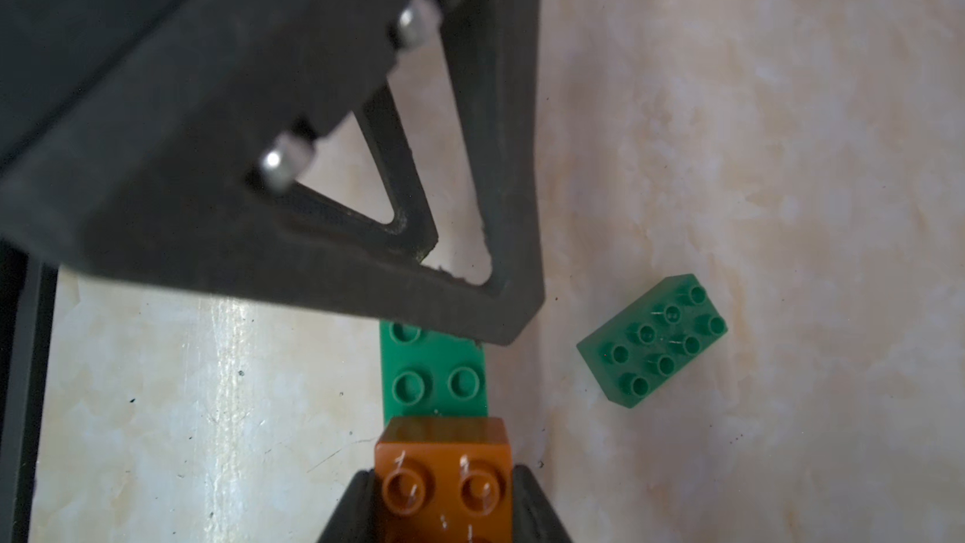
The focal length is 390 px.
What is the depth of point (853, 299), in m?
0.225
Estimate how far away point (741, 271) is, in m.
0.219
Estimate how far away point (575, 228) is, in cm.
21.2
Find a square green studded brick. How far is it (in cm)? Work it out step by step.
Location: (649, 342)
Edges: (598, 380), (708, 298)
Apparent span = sqrt((708 - 598)**2 + (380 - 298)**2) = 137 px
Actual span ~ 6.5 cm
Depth = focal length * actual span / apparent span = 390 * 6.5 / 137 = 18.5 cm
